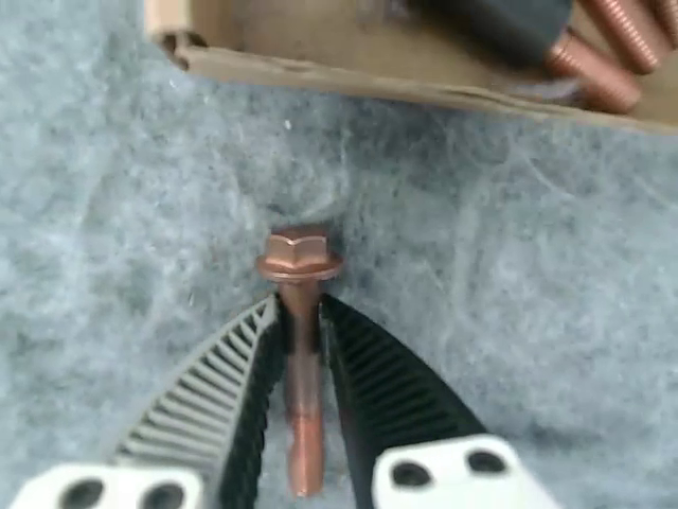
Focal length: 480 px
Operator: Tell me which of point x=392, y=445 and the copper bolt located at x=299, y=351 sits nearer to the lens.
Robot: point x=392, y=445
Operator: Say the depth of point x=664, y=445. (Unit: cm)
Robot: 14.5 cm
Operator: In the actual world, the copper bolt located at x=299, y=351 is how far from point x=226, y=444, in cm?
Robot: 4.0 cm
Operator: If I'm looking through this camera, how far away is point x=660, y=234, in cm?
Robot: 12.9 cm
